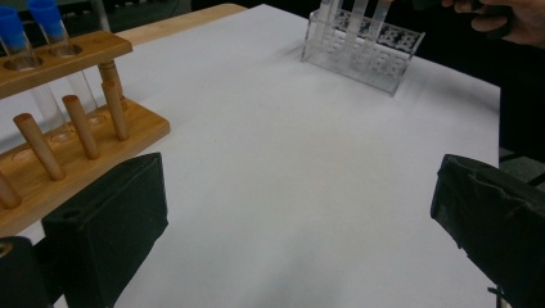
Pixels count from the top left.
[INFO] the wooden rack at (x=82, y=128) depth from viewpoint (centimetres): 20.9
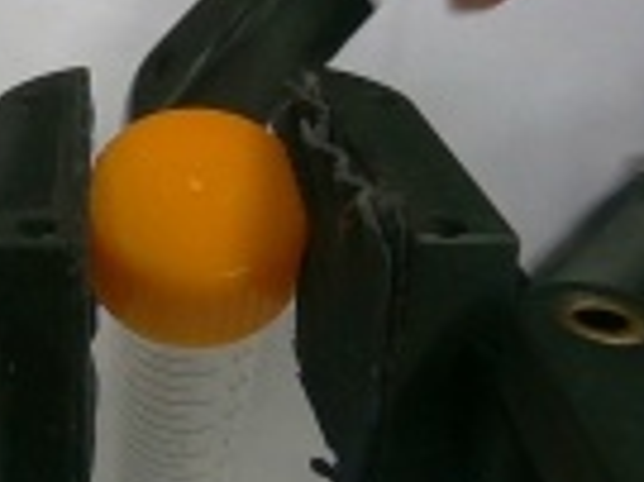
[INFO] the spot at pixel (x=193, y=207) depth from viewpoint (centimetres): 8.2
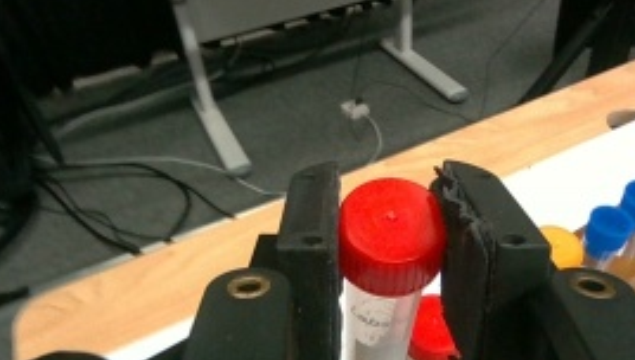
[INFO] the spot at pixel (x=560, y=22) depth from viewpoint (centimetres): 147.6
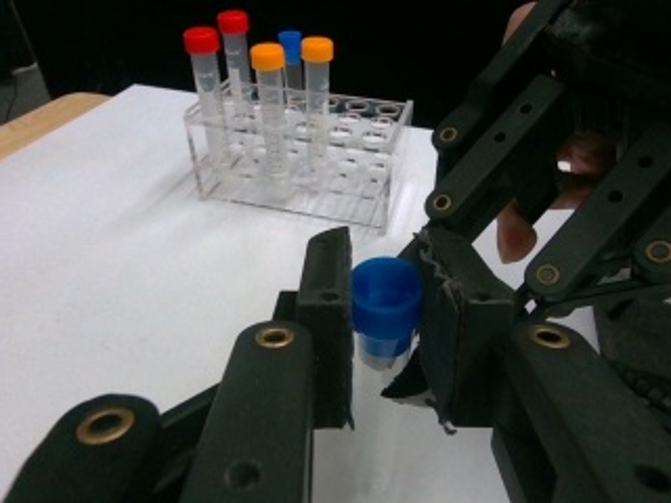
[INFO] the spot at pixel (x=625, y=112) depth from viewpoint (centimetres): 12.0
